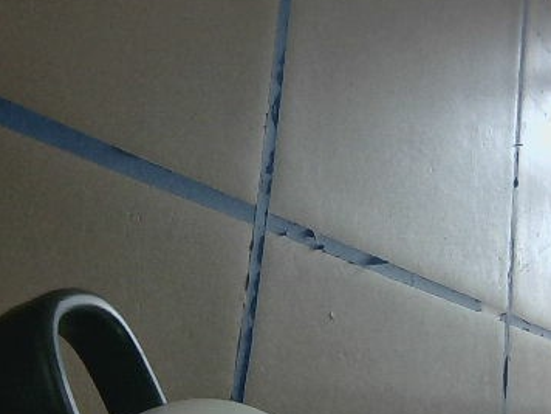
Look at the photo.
1. Estimate how far the surface at (x=155, y=224) lies from the surface at (x=330, y=270) in the physical scene.
13.3 cm
2. Would the surface at (x=178, y=369) be farther from the viewpoint than the surface at (x=516, y=267)? Return a boolean.
False
3. Could you estimate how far the surface at (x=155, y=224) is from the camera?
31.4 cm
4. How far away does the surface at (x=146, y=165) sit from the point where this was shot?
31.0 cm
5. how far is it the surface at (x=516, y=267) to the surface at (x=146, y=165)
42.8 cm
6. So how far away from us is the surface at (x=455, y=284) in this picture?
53.8 cm
7. depth from camera for the surface at (x=330, y=270)
41.3 cm
8. Let me know whether the surface at (x=486, y=303) is farther from the camera than 120 cm. Return a boolean.
False
